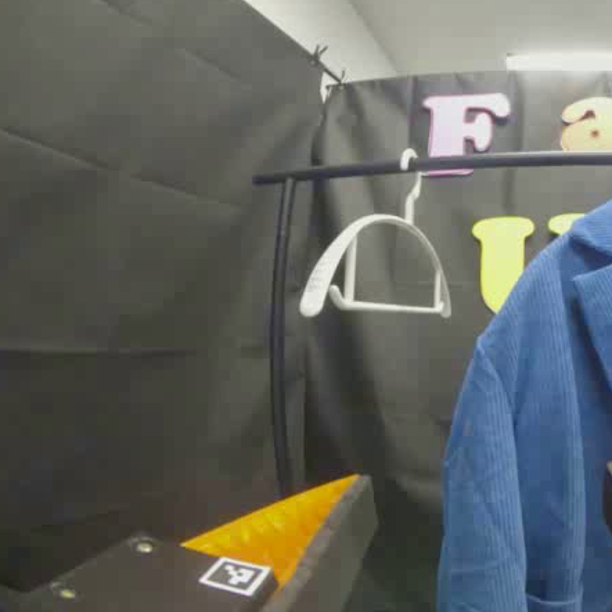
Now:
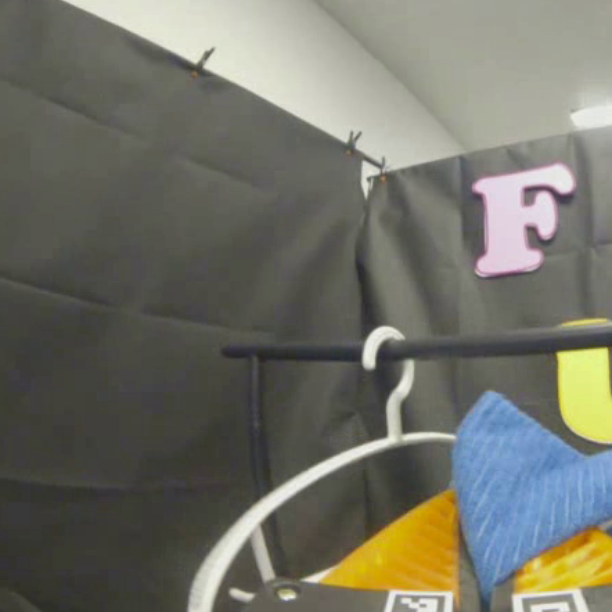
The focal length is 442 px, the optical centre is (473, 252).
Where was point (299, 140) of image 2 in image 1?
[278, 47]
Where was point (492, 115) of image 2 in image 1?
[434, 49]
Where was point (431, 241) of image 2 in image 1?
[380, 142]
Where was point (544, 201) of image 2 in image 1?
[483, 121]
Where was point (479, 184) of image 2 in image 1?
[429, 101]
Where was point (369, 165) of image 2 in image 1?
[327, 76]
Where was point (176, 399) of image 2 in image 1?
[153, 260]
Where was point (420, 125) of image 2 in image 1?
[366, 50]
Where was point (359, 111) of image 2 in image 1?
[319, 31]
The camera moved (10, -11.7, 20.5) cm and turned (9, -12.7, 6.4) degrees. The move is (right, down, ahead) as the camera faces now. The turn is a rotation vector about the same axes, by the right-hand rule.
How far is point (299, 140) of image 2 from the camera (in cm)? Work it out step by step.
Match in image 1: (278, 47)
Lens distortion: too large to triangulate
Estimated depth ≈ 122.9 cm
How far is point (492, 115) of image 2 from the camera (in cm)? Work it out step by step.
Match in image 1: (434, 49)
Lens distortion: too large to triangulate
Estimated depth ≈ 294.6 cm
